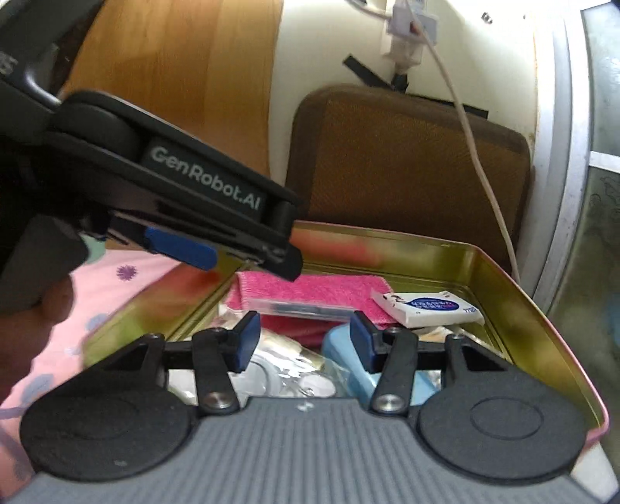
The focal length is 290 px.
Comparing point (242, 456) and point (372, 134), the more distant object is point (372, 134).
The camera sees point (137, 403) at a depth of 0.050 m.
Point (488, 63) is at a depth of 0.303 m.
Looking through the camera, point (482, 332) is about 0.263 m away.
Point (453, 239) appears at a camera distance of 0.383 m.
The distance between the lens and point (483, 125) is 0.322 m.
